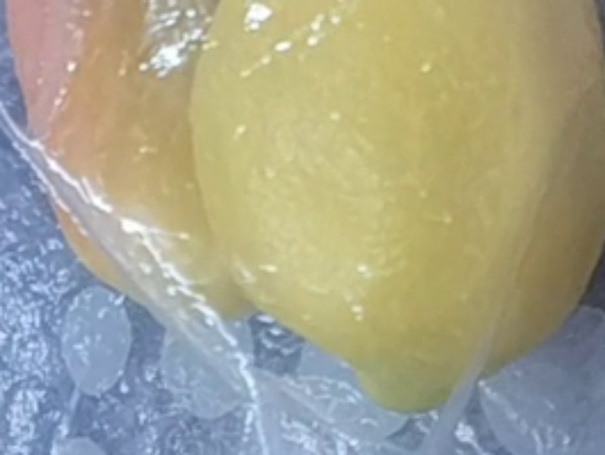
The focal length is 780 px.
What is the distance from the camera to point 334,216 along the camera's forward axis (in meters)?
0.11

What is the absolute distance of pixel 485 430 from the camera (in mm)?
136

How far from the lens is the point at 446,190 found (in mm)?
109

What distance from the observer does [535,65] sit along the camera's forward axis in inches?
4.38

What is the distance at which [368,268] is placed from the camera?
0.364ft

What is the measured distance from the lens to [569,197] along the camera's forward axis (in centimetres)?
11.5

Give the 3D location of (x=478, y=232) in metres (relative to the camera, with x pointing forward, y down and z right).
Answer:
(0.111, 0.001, 0.025)

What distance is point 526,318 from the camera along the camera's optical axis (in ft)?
0.38

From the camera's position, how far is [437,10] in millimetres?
108

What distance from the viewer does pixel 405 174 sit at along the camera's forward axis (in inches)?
4.30
